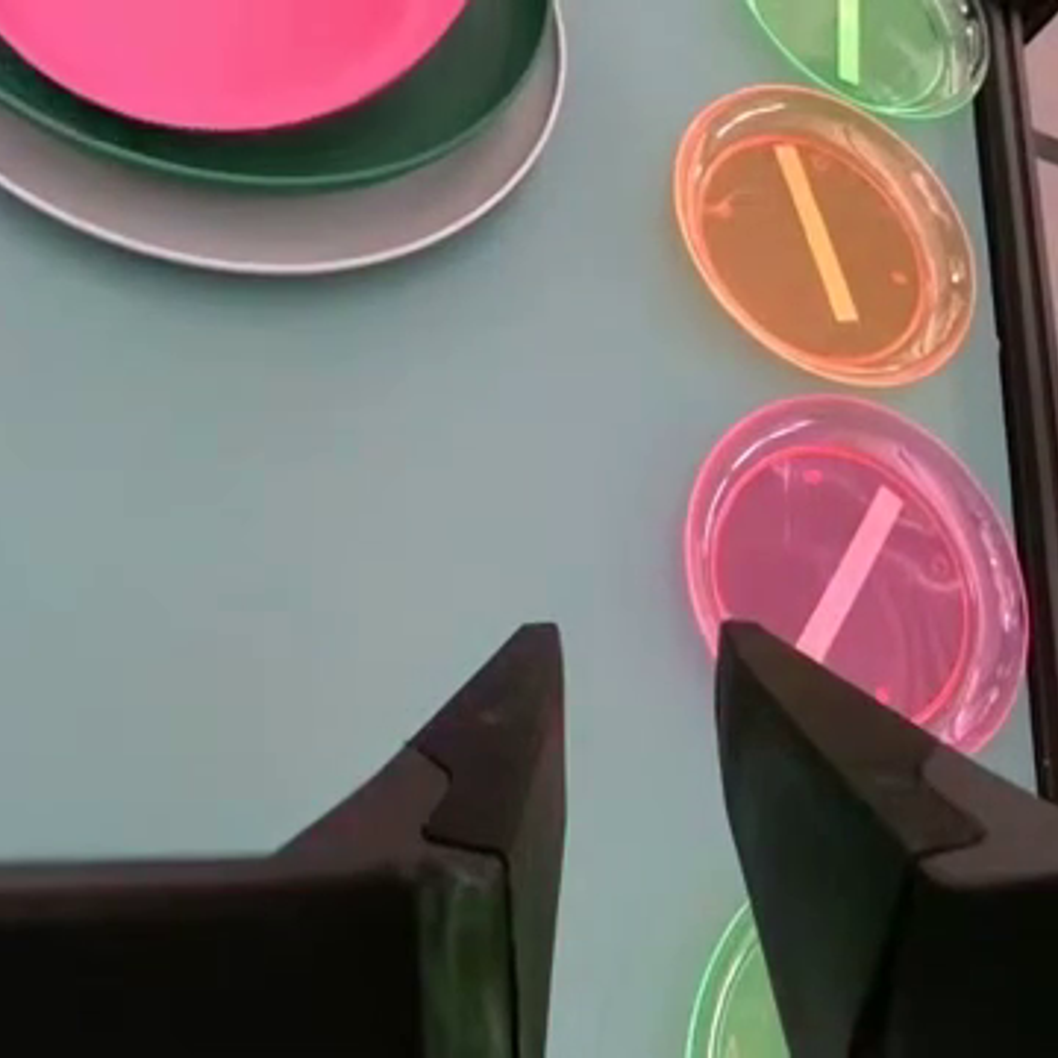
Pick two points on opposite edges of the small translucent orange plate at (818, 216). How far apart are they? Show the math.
Physical span: about 15.9 cm
Edge pixels: (704, 113), (947, 356)
Span in the image = sqrt((947 - 704)^2 + (356 - 113)^2) = 344 px
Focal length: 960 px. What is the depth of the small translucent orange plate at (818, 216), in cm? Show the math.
Distance = focal length * physical span / span in the image = 960 * 15.9 / 344 = 44.4 cm
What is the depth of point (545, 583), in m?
0.347
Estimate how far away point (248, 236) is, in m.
0.344
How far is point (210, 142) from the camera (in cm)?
33.5
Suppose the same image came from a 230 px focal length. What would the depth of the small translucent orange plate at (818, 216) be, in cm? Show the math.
Distance = focal length * physical span / span in the image = 230 * 15.9 / 344 = 10.6 cm
